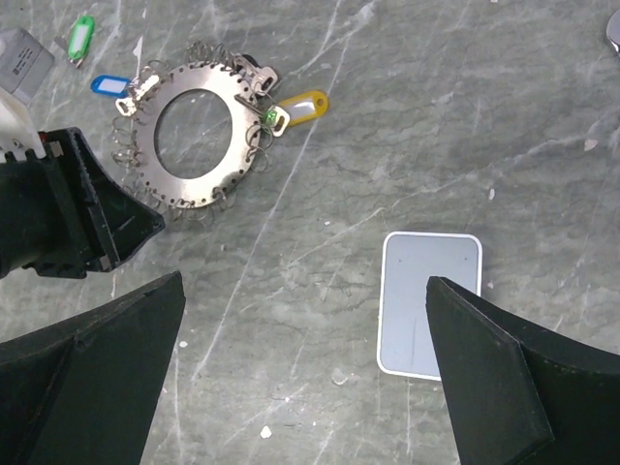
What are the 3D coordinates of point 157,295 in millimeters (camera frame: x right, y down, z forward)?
(-46, 19, 127)

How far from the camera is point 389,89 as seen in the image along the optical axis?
342 millimetres

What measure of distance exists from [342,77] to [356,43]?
31mm

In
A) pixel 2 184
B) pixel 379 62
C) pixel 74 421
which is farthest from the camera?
pixel 379 62

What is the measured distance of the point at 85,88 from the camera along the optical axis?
446 mm

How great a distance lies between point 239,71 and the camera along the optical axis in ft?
1.272

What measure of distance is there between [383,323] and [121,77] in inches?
14.03

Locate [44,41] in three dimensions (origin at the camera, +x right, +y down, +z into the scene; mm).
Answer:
(-296, -213, 471)

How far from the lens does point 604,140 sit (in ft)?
0.952

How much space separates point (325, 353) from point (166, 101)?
0.280 meters

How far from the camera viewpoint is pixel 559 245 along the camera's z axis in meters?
0.294

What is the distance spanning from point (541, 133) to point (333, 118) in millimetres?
161

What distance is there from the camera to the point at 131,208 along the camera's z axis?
0.335 m

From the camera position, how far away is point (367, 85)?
13.73 inches

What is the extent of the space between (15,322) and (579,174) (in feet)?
1.797

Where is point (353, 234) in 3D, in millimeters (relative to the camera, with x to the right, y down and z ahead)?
(35, 2, 342)

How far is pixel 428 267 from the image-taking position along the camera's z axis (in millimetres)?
300

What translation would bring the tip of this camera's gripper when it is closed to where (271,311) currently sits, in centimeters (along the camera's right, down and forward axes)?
(-3.1, 4.9, 21.0)

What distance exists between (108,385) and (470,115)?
30.7cm

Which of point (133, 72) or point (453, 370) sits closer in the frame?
point (453, 370)

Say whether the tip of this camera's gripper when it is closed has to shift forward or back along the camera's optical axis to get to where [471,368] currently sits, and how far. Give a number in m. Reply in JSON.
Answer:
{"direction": "back", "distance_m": 0.045}

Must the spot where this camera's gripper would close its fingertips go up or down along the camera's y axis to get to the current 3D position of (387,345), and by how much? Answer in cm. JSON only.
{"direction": "down", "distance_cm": 6.4}

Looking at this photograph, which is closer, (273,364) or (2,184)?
(2,184)

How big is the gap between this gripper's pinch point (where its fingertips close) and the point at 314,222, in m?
0.206

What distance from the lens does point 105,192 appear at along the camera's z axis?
0.308m

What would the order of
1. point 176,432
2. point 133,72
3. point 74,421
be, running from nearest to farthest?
point 74,421 < point 176,432 < point 133,72
